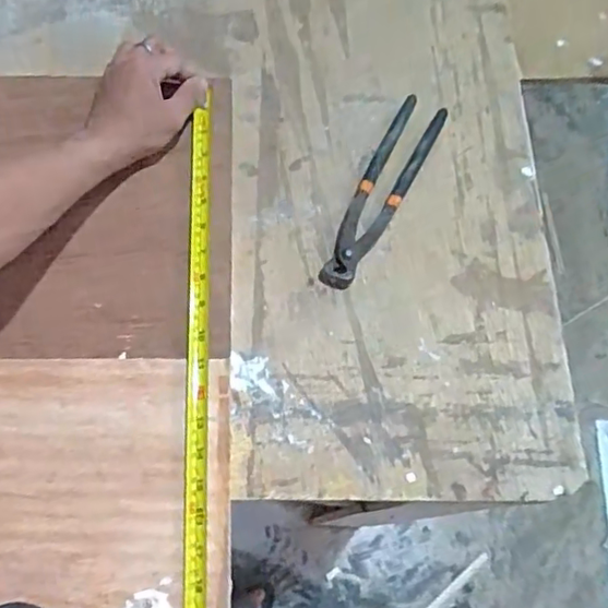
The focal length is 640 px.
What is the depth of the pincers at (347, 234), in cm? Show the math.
Edge pixels: (440, 108), (339, 290)
True size: about 20.2 cm
Apparent size = sqrt((440 - 339)^2 + (290 - 108)^2) = 208 px
Distance from the camera = focal length * true size / apparent size = 640 * 20.2 / 208 = 62.2 cm
